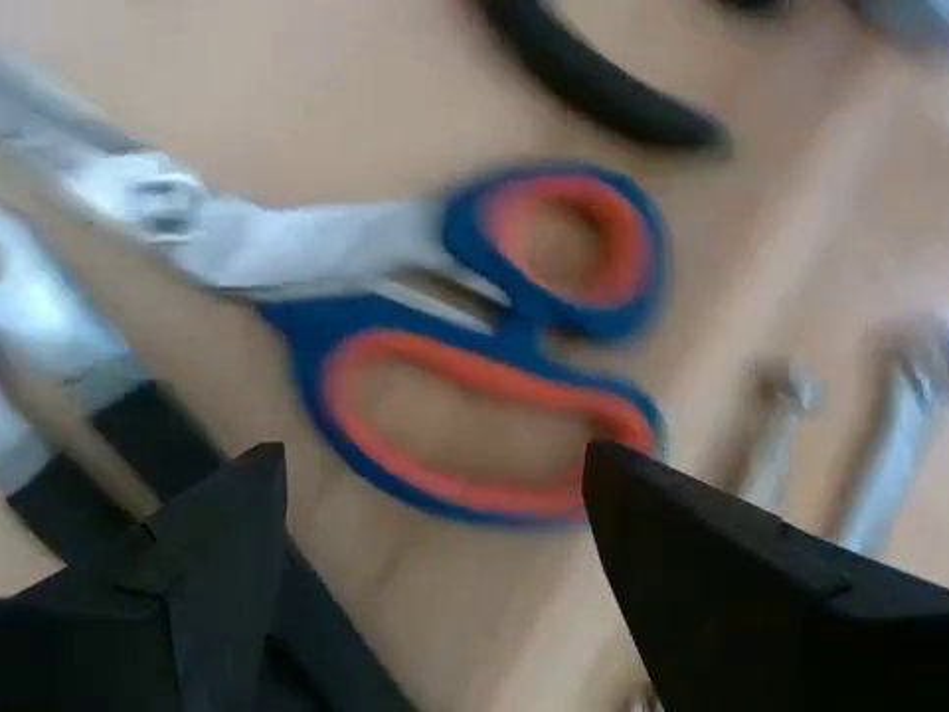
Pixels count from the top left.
How long is a straight line from the fingertips to the wrench at [928, 358] in cm?
Answer: 16.9 cm
